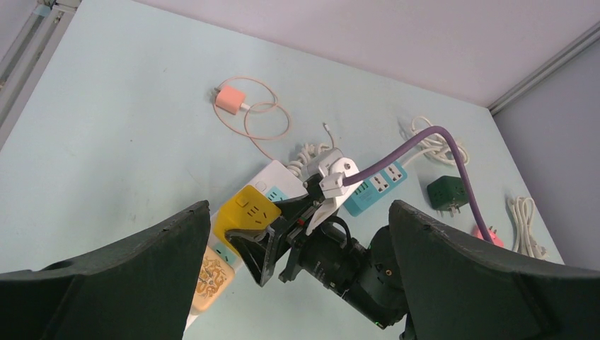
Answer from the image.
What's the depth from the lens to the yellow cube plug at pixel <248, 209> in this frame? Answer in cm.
Somewhere near 37.8 centimetres.
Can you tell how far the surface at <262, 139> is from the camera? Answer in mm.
Its depth is about 564 millimetres.
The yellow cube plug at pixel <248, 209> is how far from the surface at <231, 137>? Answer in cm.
Close to 20.3 centimetres.
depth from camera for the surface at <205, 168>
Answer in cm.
Estimated at 49.1 centimetres.
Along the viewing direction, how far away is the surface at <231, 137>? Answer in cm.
Estimated at 54.0 centimetres.
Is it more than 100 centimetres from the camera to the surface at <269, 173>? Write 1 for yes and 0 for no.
0
